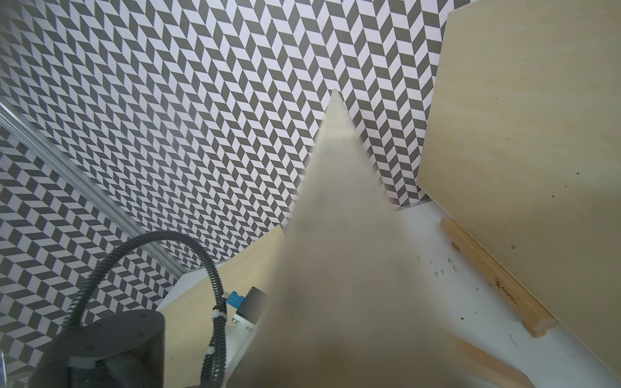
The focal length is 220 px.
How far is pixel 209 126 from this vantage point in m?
0.534

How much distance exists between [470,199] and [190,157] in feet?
2.119

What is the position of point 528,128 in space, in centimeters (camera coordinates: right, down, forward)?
(23.3, -7.3, 24.1)

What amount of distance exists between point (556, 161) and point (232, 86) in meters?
0.536

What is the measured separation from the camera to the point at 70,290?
58.3 centimetres

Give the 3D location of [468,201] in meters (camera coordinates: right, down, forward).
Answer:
(0.244, 0.003, 0.354)

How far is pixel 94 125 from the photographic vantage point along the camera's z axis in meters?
0.567

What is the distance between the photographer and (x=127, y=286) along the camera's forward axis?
677 millimetres

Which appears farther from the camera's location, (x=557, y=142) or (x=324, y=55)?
(x=324, y=55)

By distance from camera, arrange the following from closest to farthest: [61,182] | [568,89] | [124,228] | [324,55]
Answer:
1. [568,89]
2. [324,55]
3. [61,182]
4. [124,228]

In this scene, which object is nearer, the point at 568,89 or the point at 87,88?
the point at 568,89

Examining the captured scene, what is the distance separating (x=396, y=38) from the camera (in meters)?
0.398

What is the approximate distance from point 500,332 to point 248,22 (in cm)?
60.6

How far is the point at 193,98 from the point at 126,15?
0.161m

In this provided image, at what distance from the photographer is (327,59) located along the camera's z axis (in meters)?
0.426

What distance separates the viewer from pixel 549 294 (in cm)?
24.0

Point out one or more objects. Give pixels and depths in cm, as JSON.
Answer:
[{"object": "wooden batten", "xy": [499, 277], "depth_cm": 29.3}]

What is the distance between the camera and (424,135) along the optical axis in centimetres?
48.9
